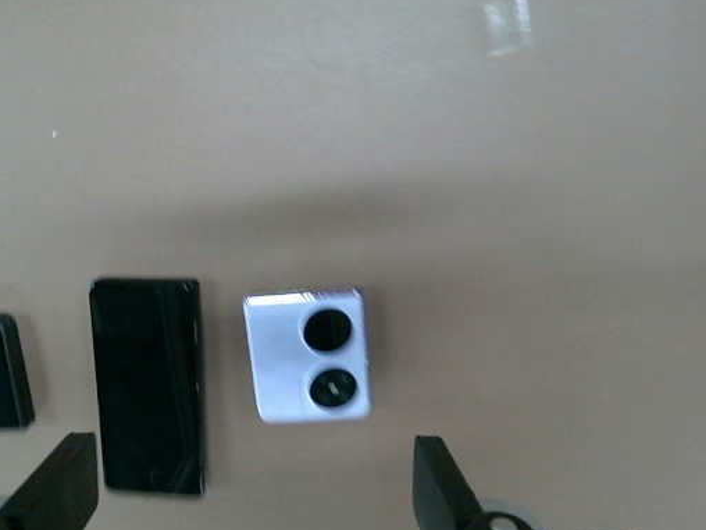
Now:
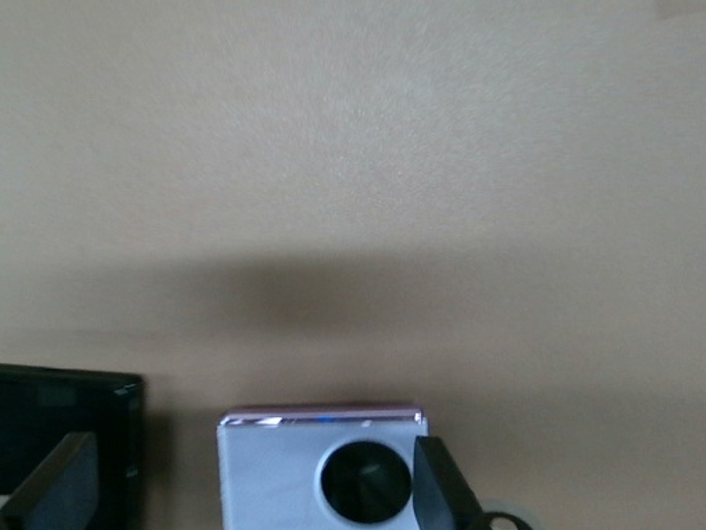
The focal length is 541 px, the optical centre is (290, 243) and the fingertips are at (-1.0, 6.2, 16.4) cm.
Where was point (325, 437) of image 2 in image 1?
[306, 303]
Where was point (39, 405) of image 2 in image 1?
[139, 297]
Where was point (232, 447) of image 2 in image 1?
[251, 314]
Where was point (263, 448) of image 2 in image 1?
[269, 314]
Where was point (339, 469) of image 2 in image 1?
[313, 323]
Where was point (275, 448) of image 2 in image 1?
[276, 314]
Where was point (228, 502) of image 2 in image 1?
[251, 345]
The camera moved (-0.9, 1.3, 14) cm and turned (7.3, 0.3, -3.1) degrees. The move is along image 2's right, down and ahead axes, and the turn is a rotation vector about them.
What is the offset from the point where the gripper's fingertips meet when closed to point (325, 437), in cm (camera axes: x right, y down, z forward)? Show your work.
Match in image 1: (306, 303)
Lens distortion: small
With the camera's turn undone = (306, 303) rotated by (-7.3, -0.3, 3.1) degrees = (298, 375)
Disparity in y = 375 - 437 = -62 px
Pixels from centre = 375 - 243 = 132 px
Depth = (focal length * move down - pixels from centre * move ahead) / disparity = (541 * 1.3 - 132 * 14) / (-62) = (703.3 - 1848) / (-62) = -1144.7 / (-62) = 18.5 cm
Right of the camera = (x - centre x) * depth / focal length = (325 - 290) * 18.5 / 541 = 1.2 cm
Down from the camera = (y - centre y) * depth / focal length = (437 - 243) * 18.5 / 541 = 6.6 cm
Offset = (right, down, depth) - fingertips = (1.2, 6.6, 18.5) - (-1.0, 6.2, 16.4) = (2.2, 0.4, 2.1) cm
Between the fingers? no
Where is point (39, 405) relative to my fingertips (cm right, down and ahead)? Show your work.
Match in image 1: (139, 297)
Lens distortion: small
With the camera's turn undone = (139, 297) rotated by (-7.3, -0.3, 3.1) degrees = (128, 359)
Disparity in x = 128 - 39 = 89 px
Pixels from centre = 128 - 290 = -162 px
Depth = (focal length * move right - pixels from centre * move ahead) / disparity = (541 * (-0.9) - (-162) * 14) / 89 = (-486.9 - (-2268)) / 89 = 1781.1 / 89 = 20.0 cm
Right of the camera = (x - centre x) * depth / focal length = (39 - 290) * 20.0 / 541 = -9.3 cm
Down from the camera = (y - centre y) * depth / focal length = (405 - 243) * 20.0 / 541 = 6.0 cm
Offset = (right, down, depth) - fingertips = (-9.3, 6.0, 20.0) - (-1.0, 6.2, 16.4) = (-8.3, -0.2, 3.6) cm
Between the fingers? no
